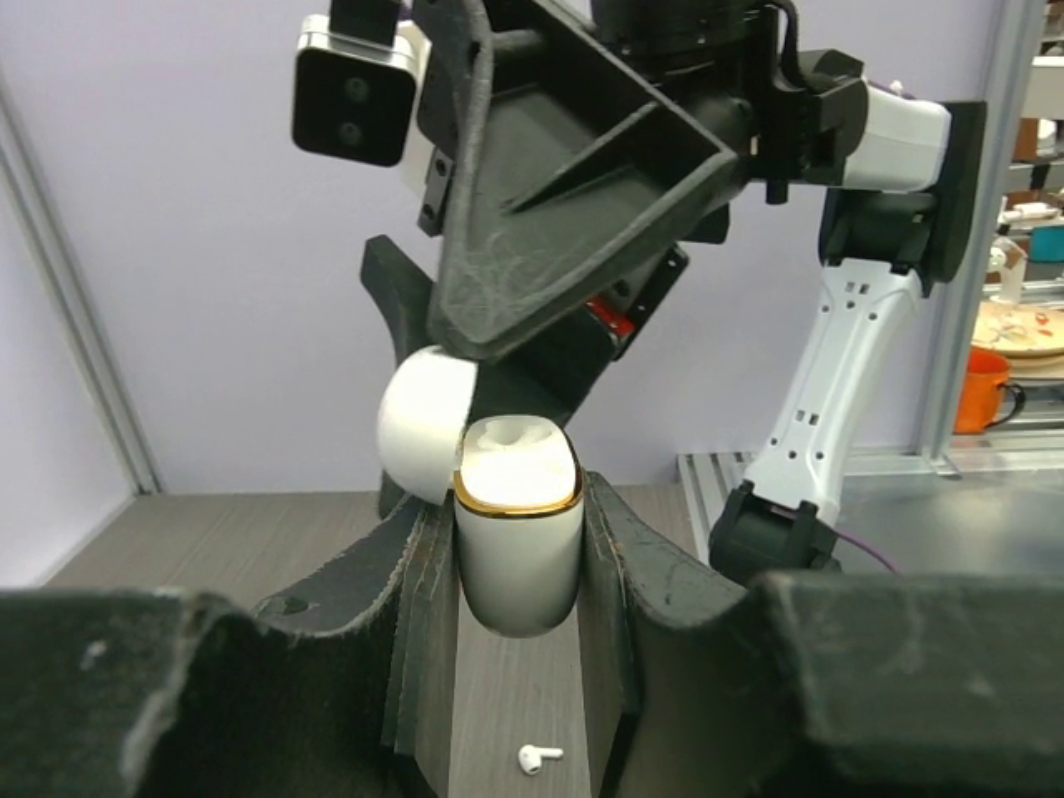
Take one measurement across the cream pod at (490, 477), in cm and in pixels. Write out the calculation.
Actual span ~ 5.3 cm
Edge pixels: (414, 354), (571, 607)
Span in pixels = sqrt((571 - 414)**2 + (607 - 354)**2) = 298 px
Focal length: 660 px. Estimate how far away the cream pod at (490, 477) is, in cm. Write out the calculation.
Distance = focal length * actual span / span in pixels = 660 * 5.3 / 298 = 11.7 cm
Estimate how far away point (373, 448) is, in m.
0.849
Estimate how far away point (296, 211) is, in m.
0.727
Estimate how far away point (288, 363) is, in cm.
80.8
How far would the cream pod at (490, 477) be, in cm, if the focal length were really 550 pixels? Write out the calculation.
Distance = focal length * actual span / span in pixels = 550 * 5.3 / 298 = 9.8 cm
